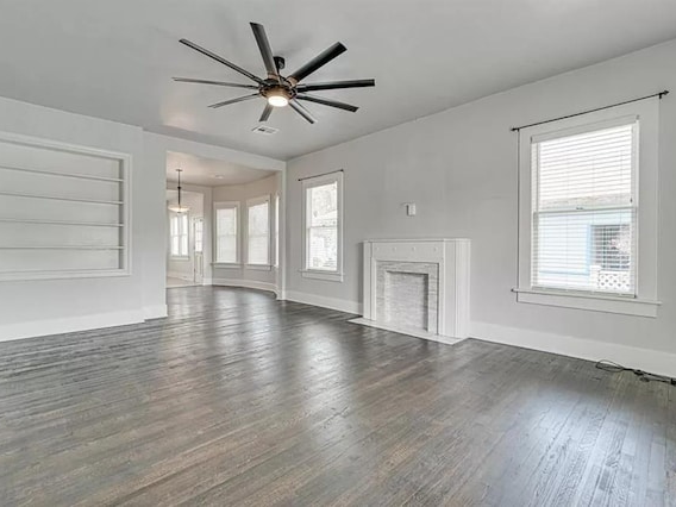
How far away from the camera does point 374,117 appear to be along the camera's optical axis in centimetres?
484

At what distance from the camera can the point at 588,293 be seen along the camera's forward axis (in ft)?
11.1

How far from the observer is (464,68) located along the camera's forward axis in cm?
345

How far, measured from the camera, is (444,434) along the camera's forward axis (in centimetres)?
206

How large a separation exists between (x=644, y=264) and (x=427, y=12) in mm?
2866

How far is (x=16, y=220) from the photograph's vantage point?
451 centimetres

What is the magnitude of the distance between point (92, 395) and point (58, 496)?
1.24 m

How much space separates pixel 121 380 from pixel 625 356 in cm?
449

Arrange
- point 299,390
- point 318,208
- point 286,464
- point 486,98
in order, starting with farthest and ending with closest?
point 318,208 > point 486,98 > point 299,390 > point 286,464

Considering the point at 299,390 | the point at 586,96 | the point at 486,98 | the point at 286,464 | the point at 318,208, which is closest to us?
the point at 286,464

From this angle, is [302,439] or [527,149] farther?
[527,149]

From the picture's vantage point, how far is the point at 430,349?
381cm

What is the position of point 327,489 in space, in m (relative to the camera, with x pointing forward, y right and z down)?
(1.61, -0.04, 1.09)

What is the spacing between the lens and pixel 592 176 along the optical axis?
3.37 meters

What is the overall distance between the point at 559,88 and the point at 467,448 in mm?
3610

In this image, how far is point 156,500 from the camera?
1554mm

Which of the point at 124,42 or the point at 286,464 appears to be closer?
the point at 286,464

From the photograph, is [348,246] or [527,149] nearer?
[527,149]

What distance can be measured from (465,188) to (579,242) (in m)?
1.41

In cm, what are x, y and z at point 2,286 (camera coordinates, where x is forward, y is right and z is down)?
(437, -406, 40)

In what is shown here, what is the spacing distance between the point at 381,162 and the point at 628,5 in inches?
131

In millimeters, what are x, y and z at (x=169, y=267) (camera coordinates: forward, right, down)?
(12661, -5983, 490)

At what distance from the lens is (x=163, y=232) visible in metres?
5.61
